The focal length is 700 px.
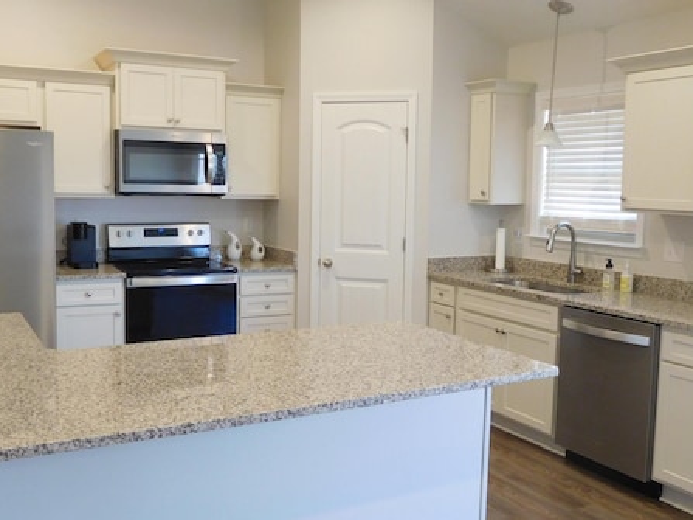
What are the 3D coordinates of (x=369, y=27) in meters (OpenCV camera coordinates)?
(0.15, -1.50, 4.53)

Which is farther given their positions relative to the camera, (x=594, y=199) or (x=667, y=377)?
(x=594, y=199)

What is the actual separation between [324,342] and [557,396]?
1941 millimetres

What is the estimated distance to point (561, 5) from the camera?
4.06m

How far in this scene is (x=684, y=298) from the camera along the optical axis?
3771mm

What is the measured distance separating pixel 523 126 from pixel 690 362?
6.62ft

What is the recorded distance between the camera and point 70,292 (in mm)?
4126

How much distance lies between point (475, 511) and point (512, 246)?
2677 mm

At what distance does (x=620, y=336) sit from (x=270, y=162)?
263cm

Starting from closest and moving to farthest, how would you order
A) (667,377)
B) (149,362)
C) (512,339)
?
1. (149,362)
2. (667,377)
3. (512,339)

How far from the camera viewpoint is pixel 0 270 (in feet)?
12.4

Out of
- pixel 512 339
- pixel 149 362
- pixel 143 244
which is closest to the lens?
pixel 149 362

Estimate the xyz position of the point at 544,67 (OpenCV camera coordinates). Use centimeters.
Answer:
(128, -124, 454)

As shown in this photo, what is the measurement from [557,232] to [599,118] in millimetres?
731

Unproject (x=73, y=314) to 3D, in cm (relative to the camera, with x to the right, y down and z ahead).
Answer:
(-161, 32, 414)

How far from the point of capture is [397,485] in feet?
7.46

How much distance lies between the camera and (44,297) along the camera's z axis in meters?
3.93

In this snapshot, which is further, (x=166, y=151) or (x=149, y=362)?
(x=166, y=151)

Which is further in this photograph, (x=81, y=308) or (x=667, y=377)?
(x=81, y=308)

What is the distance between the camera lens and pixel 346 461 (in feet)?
7.12

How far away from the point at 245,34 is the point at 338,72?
3.24ft

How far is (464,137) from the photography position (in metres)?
4.69

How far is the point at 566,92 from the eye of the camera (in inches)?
174
